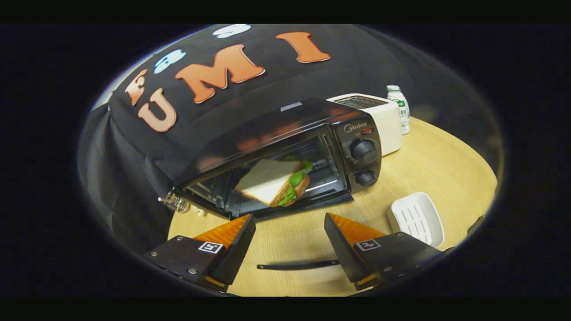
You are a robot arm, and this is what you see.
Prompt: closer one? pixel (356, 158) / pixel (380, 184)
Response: pixel (356, 158)

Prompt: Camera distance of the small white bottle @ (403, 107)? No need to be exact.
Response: ~11 in

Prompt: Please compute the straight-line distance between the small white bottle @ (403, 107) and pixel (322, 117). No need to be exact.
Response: ~12 in

